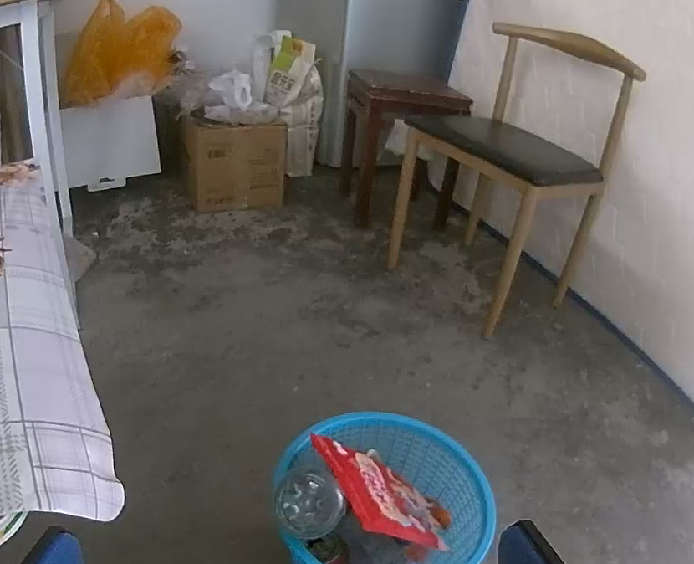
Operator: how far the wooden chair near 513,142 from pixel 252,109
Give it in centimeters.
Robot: 75.8 cm
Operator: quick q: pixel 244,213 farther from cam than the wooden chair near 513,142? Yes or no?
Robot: yes
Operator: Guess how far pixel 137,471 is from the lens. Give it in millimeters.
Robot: 728 mm
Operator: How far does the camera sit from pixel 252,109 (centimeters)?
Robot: 146.8 cm
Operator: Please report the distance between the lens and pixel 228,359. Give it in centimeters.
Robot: 98.3 cm
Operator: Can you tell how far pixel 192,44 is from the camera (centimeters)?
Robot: 193.2 cm
